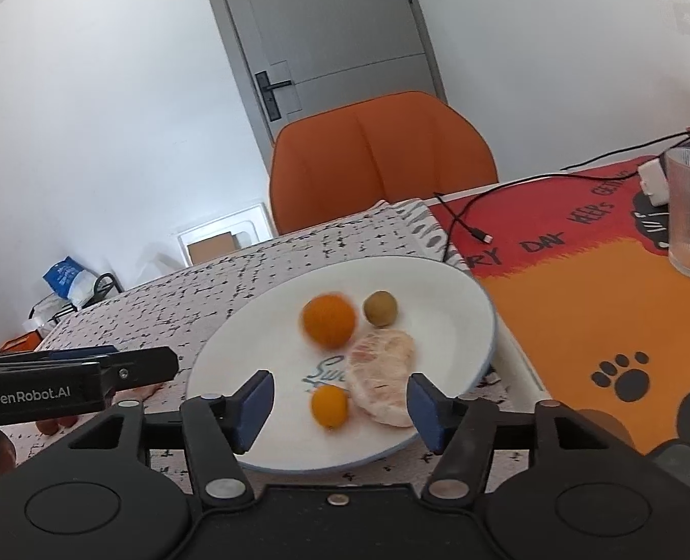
Query: Between the point at (325, 250) and the white plate at pixel (455, 299), how far is it? No need to be exact.
Result: 9 in
Query: distance from camera to the white plate at pixel (455, 299)? No need to be exact.
Result: 10 in
Query: Tell me how far into the scene the small kumquat at pixel (329, 406) sits, measured from the camera. No need to be exact.
Result: 8 in
Query: Depth difference? the point at (415, 20) vs. the point at (295, 224). No need to be exact.
Result: 27 in
